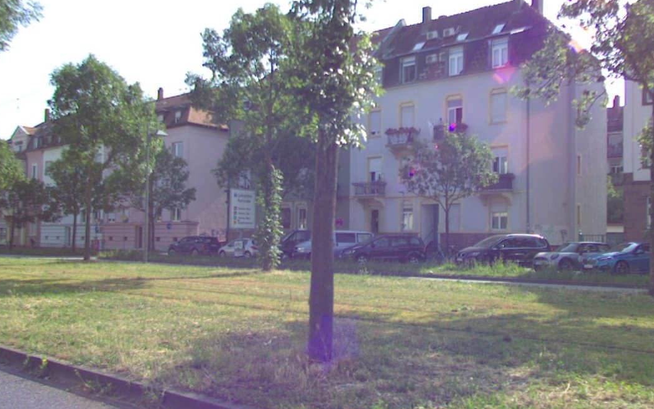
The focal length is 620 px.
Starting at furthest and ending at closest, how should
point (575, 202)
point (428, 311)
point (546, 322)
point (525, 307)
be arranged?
point (575, 202) → point (525, 307) → point (428, 311) → point (546, 322)

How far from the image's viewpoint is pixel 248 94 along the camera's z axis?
23.3 m

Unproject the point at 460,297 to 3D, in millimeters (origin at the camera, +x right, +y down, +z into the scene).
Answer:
(3094, 2090, 14140)

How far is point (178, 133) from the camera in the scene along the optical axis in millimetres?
61783

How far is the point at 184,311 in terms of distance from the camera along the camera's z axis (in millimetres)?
10610

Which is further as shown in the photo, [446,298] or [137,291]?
[137,291]

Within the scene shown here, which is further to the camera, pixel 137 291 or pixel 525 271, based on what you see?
pixel 525 271

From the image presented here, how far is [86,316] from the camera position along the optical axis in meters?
10.3

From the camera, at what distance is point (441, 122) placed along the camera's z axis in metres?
41.5

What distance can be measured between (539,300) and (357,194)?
109 feet

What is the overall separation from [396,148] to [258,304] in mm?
31821

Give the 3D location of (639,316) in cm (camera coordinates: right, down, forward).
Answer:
(531, 185, 1023)

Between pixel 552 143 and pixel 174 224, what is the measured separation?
3740 centimetres

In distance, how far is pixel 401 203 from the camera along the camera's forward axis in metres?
43.8

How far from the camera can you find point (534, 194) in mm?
37397

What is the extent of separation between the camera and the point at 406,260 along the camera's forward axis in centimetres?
2998

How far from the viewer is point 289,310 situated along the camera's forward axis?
11343mm

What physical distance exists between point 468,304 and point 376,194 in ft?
110

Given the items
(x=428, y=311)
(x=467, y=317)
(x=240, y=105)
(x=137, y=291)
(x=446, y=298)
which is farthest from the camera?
(x=240, y=105)

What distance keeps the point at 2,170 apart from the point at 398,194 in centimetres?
2530

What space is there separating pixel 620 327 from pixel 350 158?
3830 centimetres

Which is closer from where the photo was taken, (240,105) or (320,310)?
(320,310)

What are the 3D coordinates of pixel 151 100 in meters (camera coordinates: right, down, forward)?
(-9.11, -5.29, 33.15)
